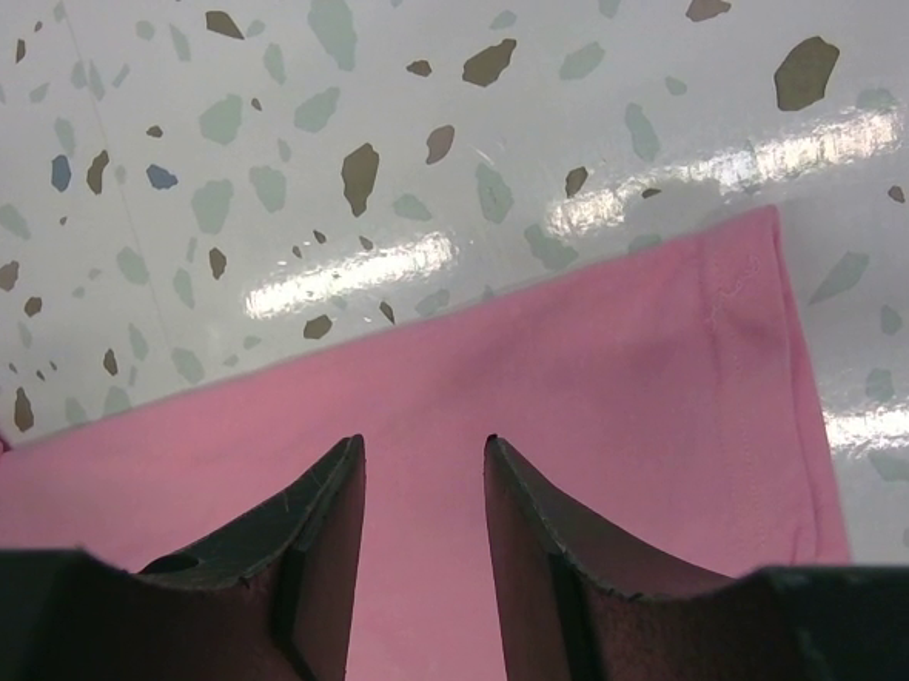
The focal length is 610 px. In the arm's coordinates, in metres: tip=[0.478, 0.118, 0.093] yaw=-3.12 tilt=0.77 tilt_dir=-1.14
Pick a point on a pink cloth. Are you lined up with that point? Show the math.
Pink cloth: at (647, 376)
Going straight down, the gripper lands at: (502, 392)
Offset right in the image: about 0.049 m
Offset up in the image: about 0.009 m
Image right, in the arm's axes = (cos(yaw), sin(yaw)) = (cos(-3.12), sin(-3.12)) = (-1.000, -0.022)
Image up, in the arm's axes = (-sin(yaw), cos(yaw)) = (0.022, -1.000)
Move = offset right * image right + offset up * image up = 0.049 * (-1.000, -0.022) + 0.009 * (0.022, -1.000) = (-0.049, -0.010) m
Target = tip + move = (0.478, 0.118) + (-0.049, -0.010) = (0.429, 0.108) m
Distance to move = sqrt((-0.049)^2 + (-0.010)^2) = 0.050 m
Lined up (within 0.02 m)? 0.050 >= 0.02, so no
